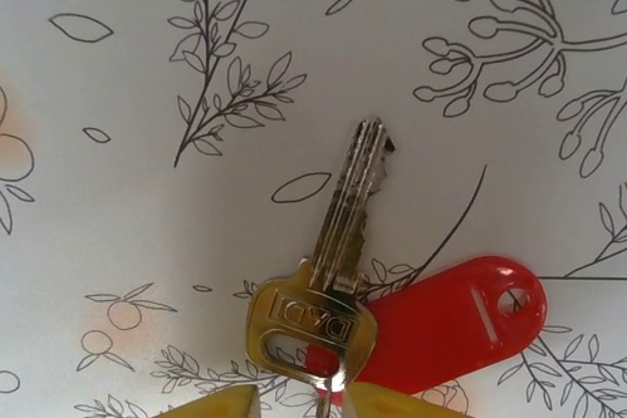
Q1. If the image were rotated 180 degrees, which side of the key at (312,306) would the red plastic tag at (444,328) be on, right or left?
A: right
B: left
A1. B

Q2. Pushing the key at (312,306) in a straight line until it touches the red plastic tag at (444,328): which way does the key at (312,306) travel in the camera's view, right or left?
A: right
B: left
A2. A

